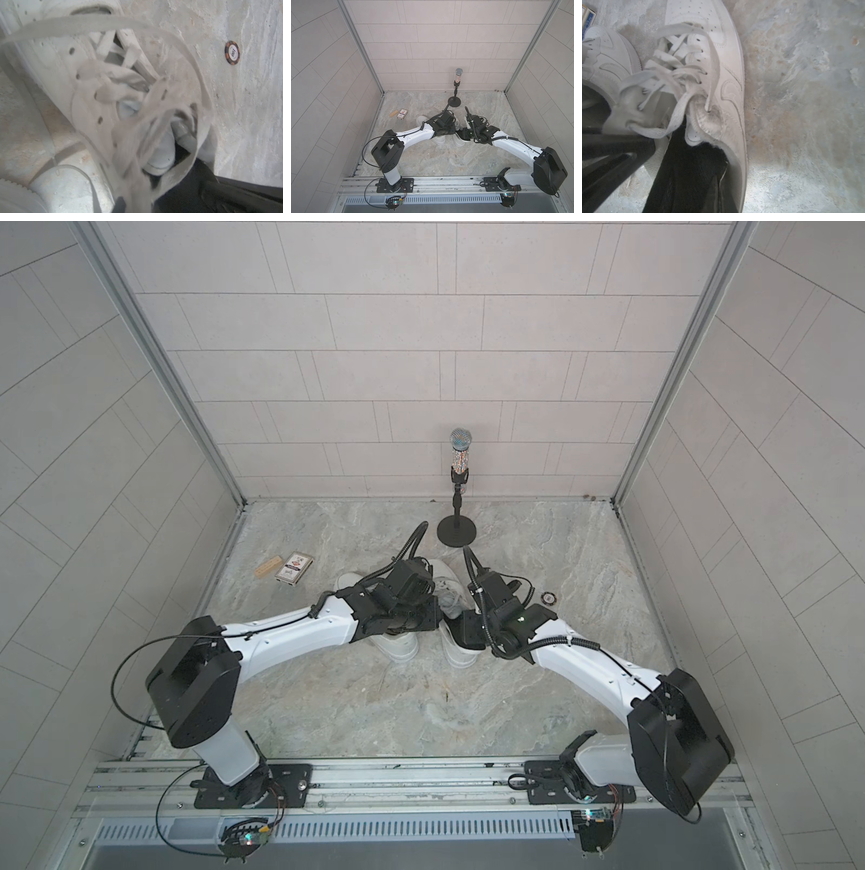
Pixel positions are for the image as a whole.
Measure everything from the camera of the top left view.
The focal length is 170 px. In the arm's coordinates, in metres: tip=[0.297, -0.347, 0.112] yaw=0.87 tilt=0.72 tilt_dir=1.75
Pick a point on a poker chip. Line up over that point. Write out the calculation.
Poker chip: at (232, 52)
Where the gripper would land: (91, 162)
Offset right in the picture: about 0.247 m
Offset up in the picture: about 0.152 m
Picture right, in the arm's axes = (cos(yaw), sin(yaw)) = (cos(0.87), sin(0.87)) = (0.645, 0.764)
Picture up, in the arm's axes = (-sin(yaw), cos(yaw)) = (-0.764, 0.645)
Move = offset right * picture right + offset up * picture up = 0.247 * (0.645, 0.764) + 0.152 * (-0.764, 0.645) = (0.043, 0.287) m
Goal = tip + move = (0.297, -0.347) + (0.043, 0.287) = (0.340, -0.060) m
Length of the move = sqrt(0.043^2 + 0.287^2) = 0.290 m
Lined up before moving (within 0.02 m)? 0.290 >= 0.02, so no
